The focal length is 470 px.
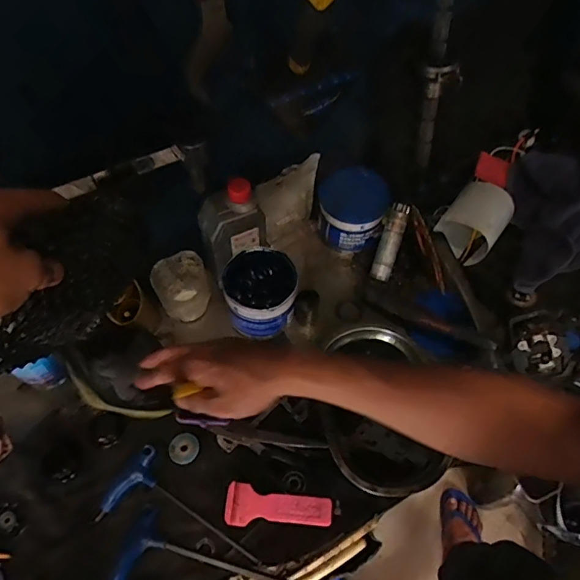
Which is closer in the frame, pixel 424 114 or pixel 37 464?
pixel 37 464

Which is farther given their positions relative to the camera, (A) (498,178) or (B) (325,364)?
(A) (498,178)

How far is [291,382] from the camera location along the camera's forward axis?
1.374 feet

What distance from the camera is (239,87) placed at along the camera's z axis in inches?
19.70

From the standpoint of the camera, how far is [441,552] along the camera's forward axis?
1.257m

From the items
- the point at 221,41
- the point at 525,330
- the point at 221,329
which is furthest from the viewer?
the point at 221,329

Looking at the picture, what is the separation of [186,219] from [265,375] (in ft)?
1.113

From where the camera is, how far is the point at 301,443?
576 millimetres

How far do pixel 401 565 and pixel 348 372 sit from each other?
43.03 inches

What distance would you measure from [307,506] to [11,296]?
396 mm

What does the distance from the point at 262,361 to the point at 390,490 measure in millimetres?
251

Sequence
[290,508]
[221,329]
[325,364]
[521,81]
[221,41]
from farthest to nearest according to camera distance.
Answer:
[521,81]
[221,329]
[290,508]
[221,41]
[325,364]

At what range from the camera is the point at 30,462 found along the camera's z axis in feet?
1.899

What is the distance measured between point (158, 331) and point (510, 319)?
0.489 meters

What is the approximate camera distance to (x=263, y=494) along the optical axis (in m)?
0.555

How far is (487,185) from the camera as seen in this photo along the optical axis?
2.290 feet

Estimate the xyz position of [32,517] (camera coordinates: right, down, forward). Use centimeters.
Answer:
(-30.4, 26.8, 55.1)

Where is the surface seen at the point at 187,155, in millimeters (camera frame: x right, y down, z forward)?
(-118, -155, 539)

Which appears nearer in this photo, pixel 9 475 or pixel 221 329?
pixel 9 475

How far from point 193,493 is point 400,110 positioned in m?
0.556

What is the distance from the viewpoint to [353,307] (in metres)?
0.709

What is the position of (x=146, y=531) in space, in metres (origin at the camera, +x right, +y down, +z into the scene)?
(-0.157, 0.264, 0.513)

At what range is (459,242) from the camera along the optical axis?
2.263ft
